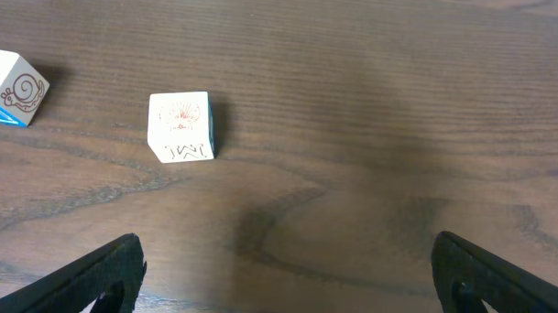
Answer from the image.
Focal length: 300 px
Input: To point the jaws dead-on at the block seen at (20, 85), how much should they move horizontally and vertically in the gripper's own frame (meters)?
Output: The alignment correction needed for the block seen at (20, 85) in the tool frame is 0.143 m left and 0.035 m up.
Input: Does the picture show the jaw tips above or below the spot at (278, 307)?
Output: In the picture, the jaw tips are above the spot at (278, 307).
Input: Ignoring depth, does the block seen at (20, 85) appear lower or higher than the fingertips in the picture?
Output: In the picture, the block seen at (20, 85) appears higher than the fingertips.
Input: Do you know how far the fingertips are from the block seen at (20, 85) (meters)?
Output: The fingertips are 0.171 m from the block seen at (20, 85).
